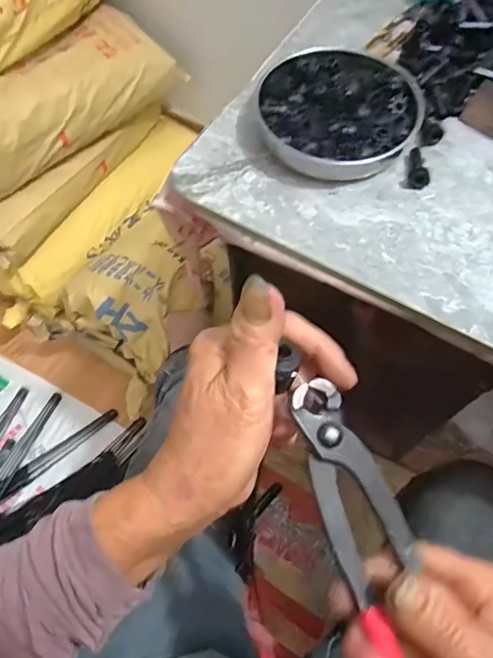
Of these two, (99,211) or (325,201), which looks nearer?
(325,201)

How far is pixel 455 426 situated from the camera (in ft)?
3.594

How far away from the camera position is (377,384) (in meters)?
1.018

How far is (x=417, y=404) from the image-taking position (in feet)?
3.152

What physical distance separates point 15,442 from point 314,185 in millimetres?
1002

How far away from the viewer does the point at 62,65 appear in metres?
1.036

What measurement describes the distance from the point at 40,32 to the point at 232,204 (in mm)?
815

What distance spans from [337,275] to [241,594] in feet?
1.040

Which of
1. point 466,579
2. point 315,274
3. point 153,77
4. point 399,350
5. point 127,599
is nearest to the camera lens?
point 466,579

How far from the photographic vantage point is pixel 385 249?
1.291 feet

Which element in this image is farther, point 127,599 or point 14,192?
point 14,192

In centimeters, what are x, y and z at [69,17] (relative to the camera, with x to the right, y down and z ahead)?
(-36.3, -63.9, 102.0)

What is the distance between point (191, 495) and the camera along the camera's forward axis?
0.765 feet

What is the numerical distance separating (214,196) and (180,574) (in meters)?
0.329

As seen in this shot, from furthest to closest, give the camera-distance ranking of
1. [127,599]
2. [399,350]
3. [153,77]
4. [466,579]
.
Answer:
[153,77]
[399,350]
[127,599]
[466,579]

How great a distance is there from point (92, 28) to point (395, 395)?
1031mm

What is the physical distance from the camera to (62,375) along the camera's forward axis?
4.133ft

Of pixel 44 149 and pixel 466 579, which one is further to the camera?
pixel 44 149

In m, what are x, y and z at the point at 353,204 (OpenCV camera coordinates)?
(0.089, -0.104, 0.414)

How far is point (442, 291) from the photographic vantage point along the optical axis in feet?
1.235

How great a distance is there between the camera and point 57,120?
996 millimetres

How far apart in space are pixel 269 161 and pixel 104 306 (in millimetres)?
674

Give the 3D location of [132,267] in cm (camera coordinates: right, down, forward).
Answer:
(-23.5, -12.7, 102.7)
